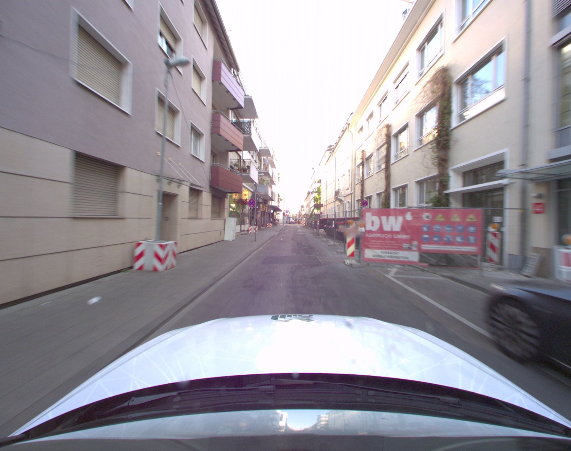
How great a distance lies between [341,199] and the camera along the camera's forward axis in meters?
35.6

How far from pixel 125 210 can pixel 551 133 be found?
39.3 ft

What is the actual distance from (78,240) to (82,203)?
88 cm

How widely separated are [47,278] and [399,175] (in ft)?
59.0

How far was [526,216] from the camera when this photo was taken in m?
7.72

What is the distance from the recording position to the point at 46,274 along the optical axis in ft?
15.6

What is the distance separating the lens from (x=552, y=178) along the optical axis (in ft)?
22.1

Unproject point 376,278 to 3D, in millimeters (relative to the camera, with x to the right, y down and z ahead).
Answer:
(2532, 1434, 7129)

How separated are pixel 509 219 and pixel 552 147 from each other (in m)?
2.36

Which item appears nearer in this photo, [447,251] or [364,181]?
[447,251]

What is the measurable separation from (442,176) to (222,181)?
35.7 ft

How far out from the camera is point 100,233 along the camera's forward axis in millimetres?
6018

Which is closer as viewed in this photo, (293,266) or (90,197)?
(90,197)

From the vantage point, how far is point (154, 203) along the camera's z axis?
8.24 metres

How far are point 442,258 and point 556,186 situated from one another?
11.7ft

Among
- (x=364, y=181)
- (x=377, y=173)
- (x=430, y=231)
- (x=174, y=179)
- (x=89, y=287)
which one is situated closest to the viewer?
(x=89, y=287)

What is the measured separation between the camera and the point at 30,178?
436 centimetres

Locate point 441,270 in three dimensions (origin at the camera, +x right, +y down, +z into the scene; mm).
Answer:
(5384, 1521, 8820)

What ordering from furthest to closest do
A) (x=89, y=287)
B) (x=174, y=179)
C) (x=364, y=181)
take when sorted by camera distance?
1. (x=364, y=181)
2. (x=174, y=179)
3. (x=89, y=287)

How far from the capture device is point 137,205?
24.1 feet

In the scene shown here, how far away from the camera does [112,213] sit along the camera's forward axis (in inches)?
265

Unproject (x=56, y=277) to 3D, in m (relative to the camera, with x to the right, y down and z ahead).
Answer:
(-4.33, 0.97, 4.94)
